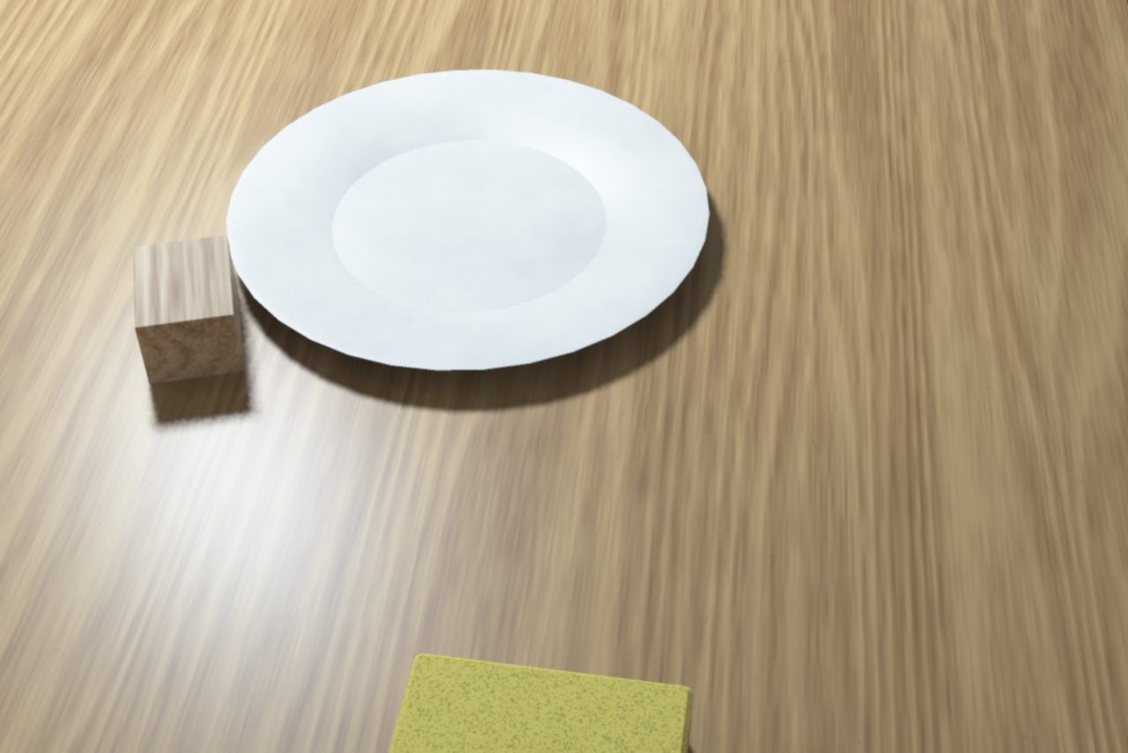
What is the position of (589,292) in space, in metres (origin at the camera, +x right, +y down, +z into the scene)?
(0.013, -0.042, 0.813)

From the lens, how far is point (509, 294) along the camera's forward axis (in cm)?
82.0

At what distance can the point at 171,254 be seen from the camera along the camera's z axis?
2.606 ft

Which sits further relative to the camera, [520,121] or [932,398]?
[520,121]

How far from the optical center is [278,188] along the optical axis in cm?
87.2

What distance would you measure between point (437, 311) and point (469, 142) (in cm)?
14.3

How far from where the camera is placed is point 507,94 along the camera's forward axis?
93.2 cm

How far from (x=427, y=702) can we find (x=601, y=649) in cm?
9.1

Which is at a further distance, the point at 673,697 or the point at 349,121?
the point at 349,121

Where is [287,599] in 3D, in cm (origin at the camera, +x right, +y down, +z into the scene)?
(-11.6, 9.4, 68.8)

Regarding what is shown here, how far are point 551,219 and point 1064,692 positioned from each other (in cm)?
36.2

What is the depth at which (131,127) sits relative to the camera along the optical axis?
0.934 metres

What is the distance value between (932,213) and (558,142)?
0.682 ft

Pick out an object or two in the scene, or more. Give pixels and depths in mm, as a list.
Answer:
- plate [467, 219]: 864 mm

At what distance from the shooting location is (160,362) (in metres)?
0.774

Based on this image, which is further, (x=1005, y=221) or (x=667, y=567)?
(x=1005, y=221)

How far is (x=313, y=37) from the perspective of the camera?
1.000 meters

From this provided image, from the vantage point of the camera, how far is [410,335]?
788mm
